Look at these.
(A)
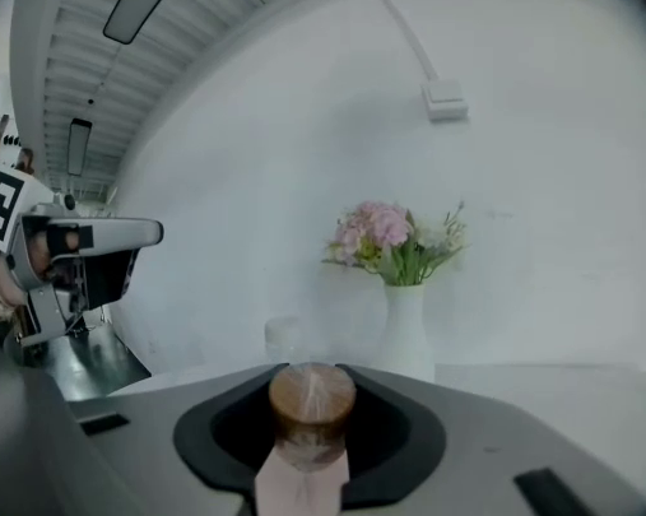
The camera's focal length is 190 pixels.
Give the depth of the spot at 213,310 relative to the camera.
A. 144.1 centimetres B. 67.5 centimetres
B. 67.5 centimetres
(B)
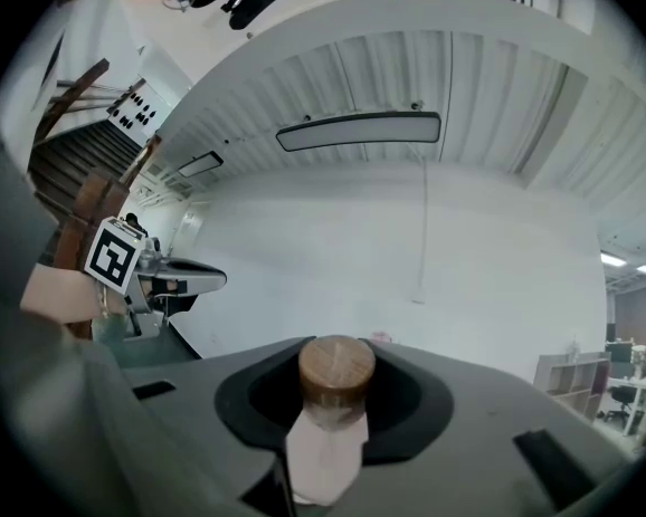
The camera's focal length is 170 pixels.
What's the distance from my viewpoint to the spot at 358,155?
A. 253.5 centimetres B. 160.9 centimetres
B. 160.9 centimetres
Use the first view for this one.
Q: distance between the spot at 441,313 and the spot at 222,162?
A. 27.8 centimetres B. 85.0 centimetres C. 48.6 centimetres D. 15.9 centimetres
B. 85.0 centimetres
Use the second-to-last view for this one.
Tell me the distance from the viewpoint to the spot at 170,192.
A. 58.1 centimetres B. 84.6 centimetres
B. 84.6 centimetres
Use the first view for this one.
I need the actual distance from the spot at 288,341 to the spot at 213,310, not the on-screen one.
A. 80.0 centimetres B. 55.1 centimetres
B. 55.1 centimetres
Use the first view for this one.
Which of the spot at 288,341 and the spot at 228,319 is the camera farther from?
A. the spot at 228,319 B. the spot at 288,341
A. the spot at 228,319
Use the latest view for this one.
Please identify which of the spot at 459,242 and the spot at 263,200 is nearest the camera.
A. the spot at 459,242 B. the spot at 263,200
A. the spot at 459,242
